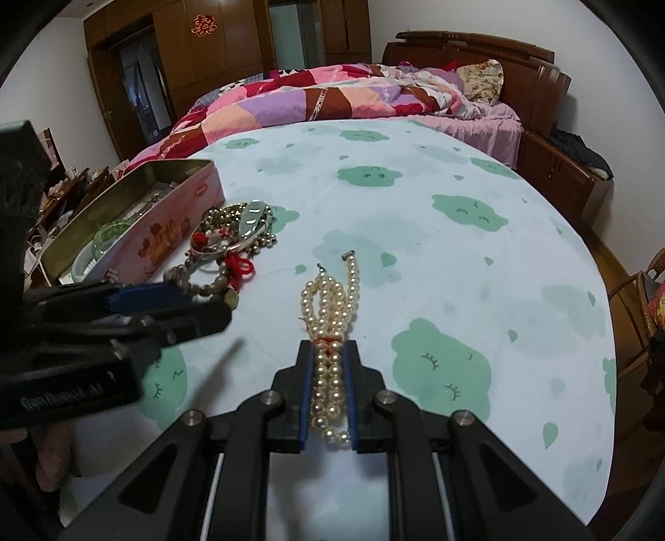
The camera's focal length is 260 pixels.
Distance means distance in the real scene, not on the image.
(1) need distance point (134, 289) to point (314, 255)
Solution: About 12.5 cm.
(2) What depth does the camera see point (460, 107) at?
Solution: About 87.7 cm.
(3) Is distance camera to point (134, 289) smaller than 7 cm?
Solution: No.
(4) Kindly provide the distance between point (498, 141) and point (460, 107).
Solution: About 27.6 cm.
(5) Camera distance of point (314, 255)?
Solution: About 17.9 cm.
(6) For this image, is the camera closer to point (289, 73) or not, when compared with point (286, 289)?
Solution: No.
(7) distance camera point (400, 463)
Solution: About 5.0 cm.
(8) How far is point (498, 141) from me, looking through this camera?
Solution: About 93.6 cm.
